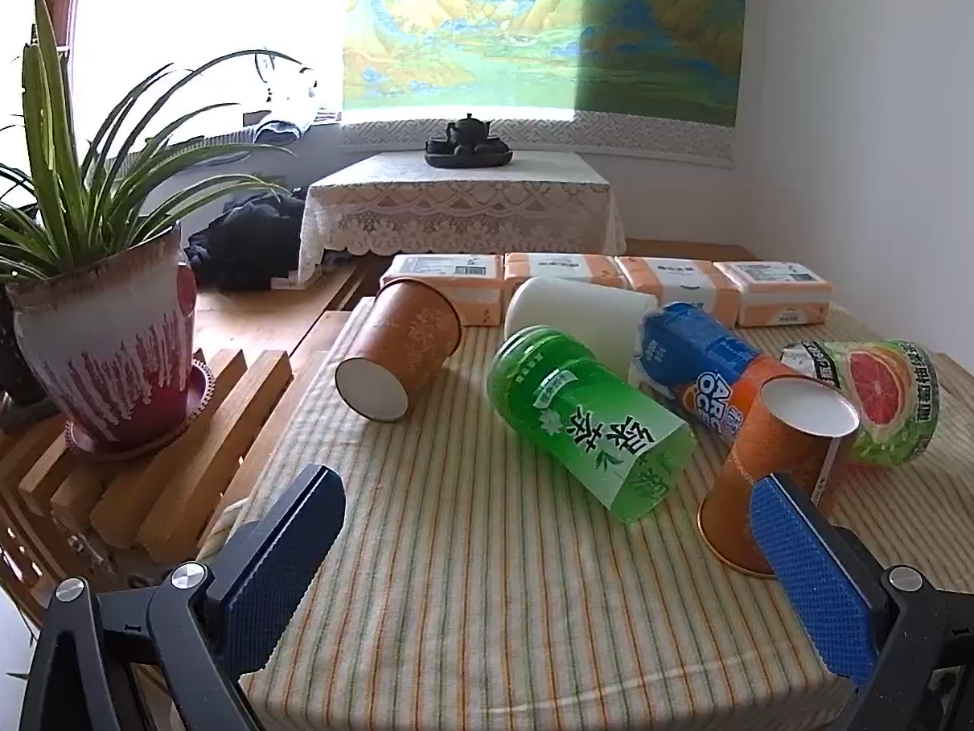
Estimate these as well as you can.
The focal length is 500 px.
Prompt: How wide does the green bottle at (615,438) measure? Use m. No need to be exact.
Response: 0.05

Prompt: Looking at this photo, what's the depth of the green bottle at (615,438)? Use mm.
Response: 233

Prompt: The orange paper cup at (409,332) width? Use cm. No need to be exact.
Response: 6

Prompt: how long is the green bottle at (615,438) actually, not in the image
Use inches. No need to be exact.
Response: 5

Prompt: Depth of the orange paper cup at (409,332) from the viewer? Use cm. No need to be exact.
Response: 32

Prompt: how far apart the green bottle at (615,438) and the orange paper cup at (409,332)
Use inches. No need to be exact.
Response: 6

